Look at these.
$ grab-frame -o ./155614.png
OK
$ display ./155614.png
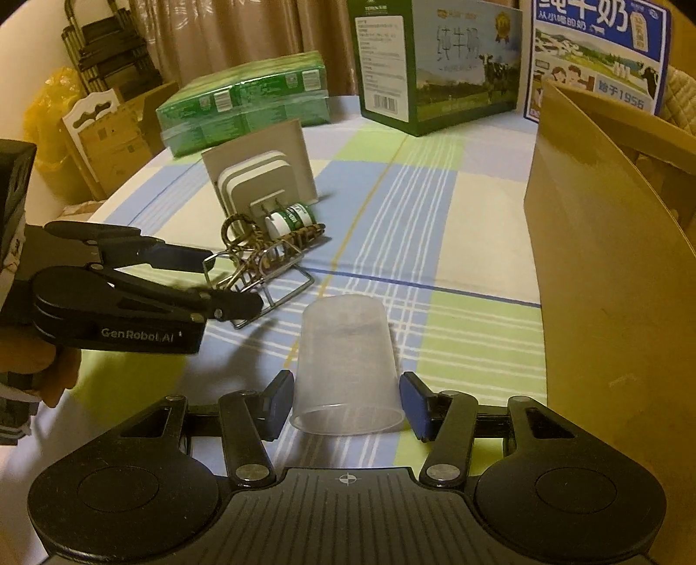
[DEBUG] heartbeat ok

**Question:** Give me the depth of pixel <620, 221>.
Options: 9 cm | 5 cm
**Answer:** 9 cm

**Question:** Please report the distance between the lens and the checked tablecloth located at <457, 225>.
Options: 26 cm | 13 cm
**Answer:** 26 cm

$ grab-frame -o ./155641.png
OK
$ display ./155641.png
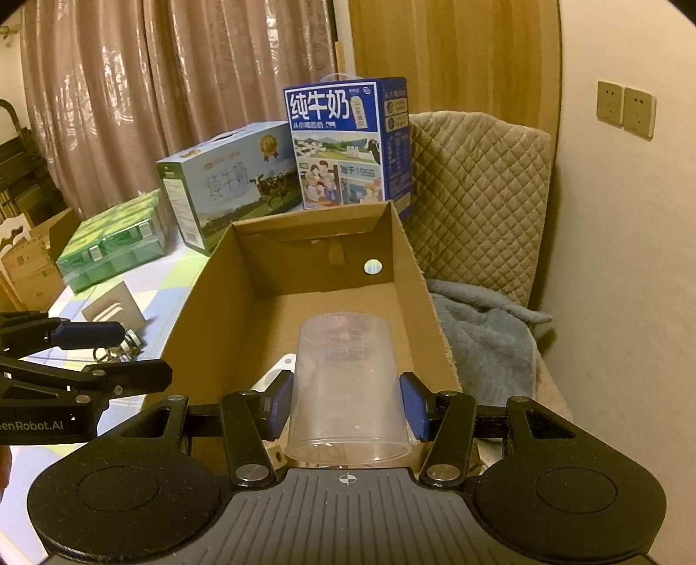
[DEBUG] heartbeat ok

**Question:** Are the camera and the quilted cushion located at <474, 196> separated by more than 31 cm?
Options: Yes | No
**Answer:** Yes

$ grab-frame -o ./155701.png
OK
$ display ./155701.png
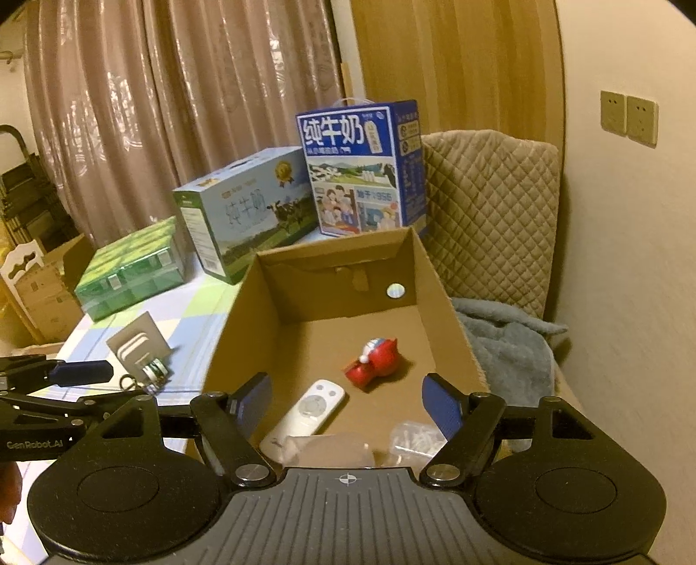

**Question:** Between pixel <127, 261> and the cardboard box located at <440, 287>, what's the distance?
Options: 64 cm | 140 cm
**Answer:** 64 cm

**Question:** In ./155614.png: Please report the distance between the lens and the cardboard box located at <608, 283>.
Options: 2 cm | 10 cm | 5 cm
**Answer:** 10 cm

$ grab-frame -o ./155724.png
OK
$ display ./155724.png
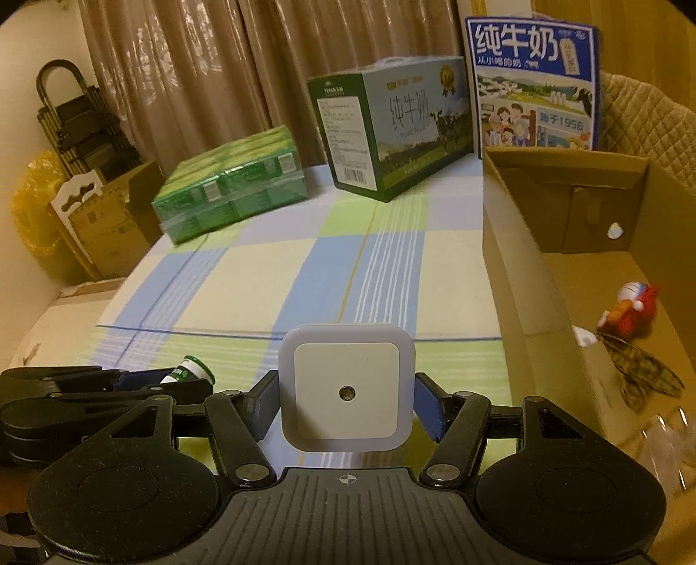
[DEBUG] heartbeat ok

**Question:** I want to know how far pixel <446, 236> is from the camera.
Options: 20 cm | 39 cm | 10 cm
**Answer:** 39 cm

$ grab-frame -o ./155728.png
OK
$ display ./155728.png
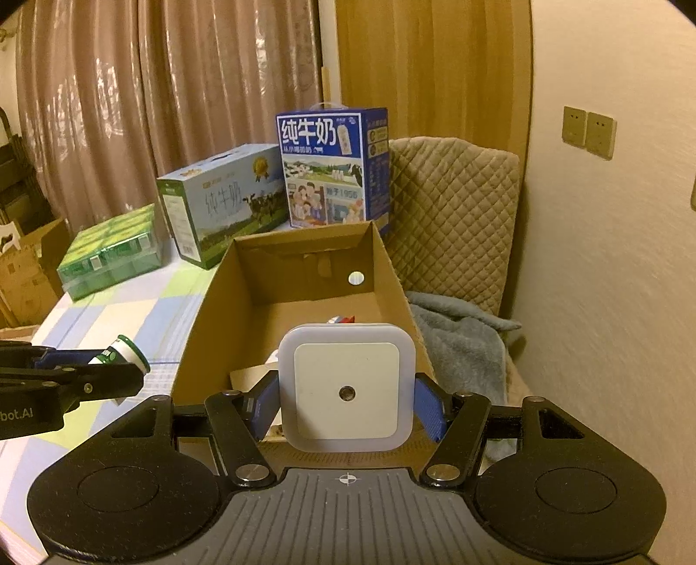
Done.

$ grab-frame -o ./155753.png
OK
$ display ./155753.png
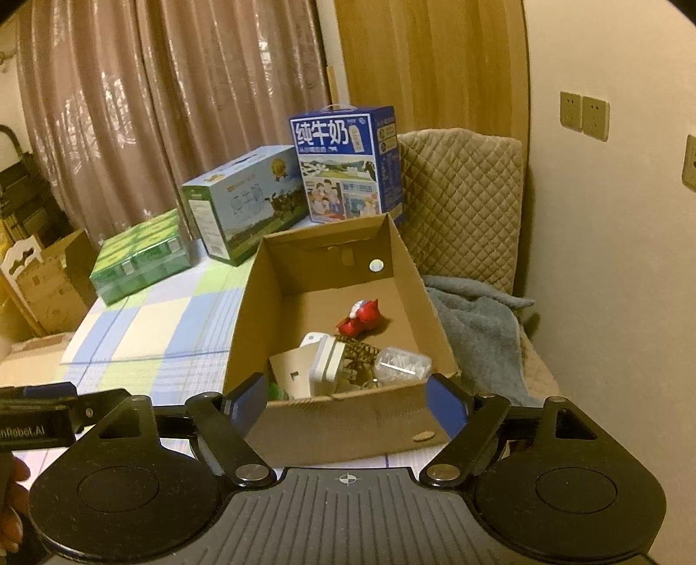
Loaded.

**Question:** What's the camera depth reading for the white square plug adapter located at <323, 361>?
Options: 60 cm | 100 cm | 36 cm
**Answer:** 36 cm

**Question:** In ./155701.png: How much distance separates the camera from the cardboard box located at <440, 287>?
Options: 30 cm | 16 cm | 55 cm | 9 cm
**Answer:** 30 cm

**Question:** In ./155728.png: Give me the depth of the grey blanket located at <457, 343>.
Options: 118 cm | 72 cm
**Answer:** 72 cm

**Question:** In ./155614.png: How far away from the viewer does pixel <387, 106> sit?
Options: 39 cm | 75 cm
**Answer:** 39 cm

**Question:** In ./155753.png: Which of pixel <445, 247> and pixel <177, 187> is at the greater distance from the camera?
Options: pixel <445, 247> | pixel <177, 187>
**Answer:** pixel <177, 187>

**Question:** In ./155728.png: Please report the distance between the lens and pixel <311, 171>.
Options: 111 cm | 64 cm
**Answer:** 64 cm

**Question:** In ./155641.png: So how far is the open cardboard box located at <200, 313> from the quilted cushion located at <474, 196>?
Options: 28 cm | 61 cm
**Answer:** 61 cm

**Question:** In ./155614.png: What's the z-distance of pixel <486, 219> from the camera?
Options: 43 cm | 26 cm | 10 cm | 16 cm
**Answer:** 26 cm

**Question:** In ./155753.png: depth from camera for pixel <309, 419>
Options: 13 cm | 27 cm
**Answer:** 27 cm

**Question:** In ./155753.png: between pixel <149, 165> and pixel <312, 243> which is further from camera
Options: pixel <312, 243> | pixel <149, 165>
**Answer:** pixel <149, 165>

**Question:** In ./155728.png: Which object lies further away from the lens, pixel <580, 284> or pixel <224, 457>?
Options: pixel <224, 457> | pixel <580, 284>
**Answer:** pixel <580, 284>

